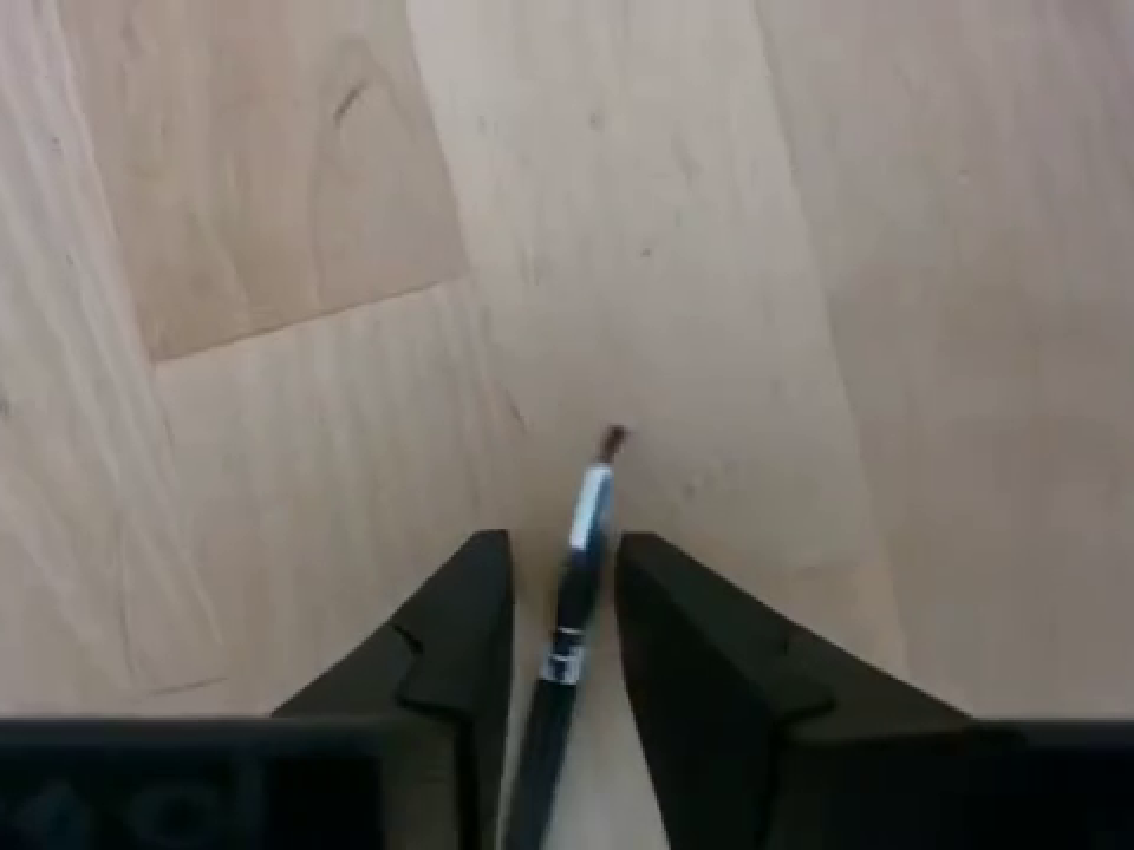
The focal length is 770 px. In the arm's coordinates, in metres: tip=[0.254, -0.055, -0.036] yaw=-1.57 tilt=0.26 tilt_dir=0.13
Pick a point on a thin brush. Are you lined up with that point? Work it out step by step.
Thin brush: at (568, 600)
Where the gripper would land: (559, 562)
Error right in the picture ≈ -0.001 m
Error up in the picture ≈ 0.002 m
Picture right, in the arm's axes = (cos(yaw), sin(yaw)) = (cos(-1.57), sin(-1.57)) = (0.001, -1.000)
Picture up, in the arm's axes = (-sin(yaw), cos(yaw)) = (1.000, 0.001)
Move = error right · picture right + error up · picture up = -0.001 · (0.001, -1.000) + 0.002 · (1.000, 0.001) = (0.002, 0.001) m
Target = tip + move = (0.254, -0.055) + (0.002, 0.001) = (0.256, -0.054) m
Length of the move = √(0.002² + 0.001²) = 0.002 m
Lined up (within 0.02 m)? 0.002 < 0.02, so yes
